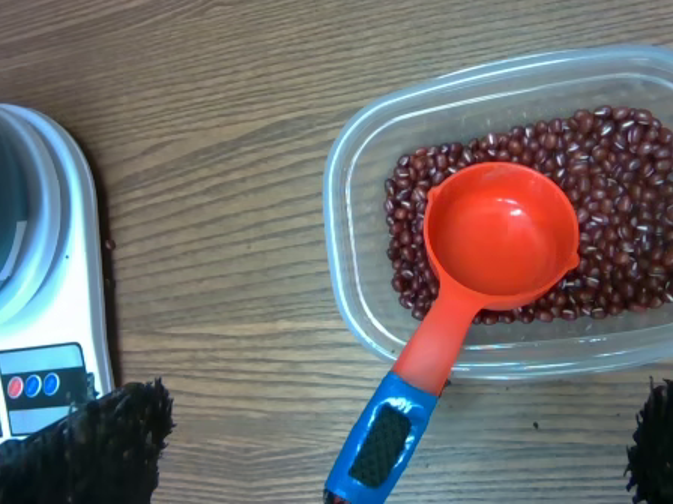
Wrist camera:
For a straight-on approach to the bowl at pixel column 496, row 96, shift the end effector 3.5 cm to the right and 3.9 cm up.
With respect to the gripper tips, the lateral displacement of the white scale at pixel column 18, row 360 is 24.5 cm to the left.
To grasp the orange scoop at pixel column 499, row 213, the jaws have to slide right.
Moving straight along its axis, the tool tip reaches the level of the white scale at pixel column 18, row 360 after 16.8 cm.
Along the tool axis, the bowl at pixel column 496, row 96 sits beyond the tool tip by 13.0 cm.
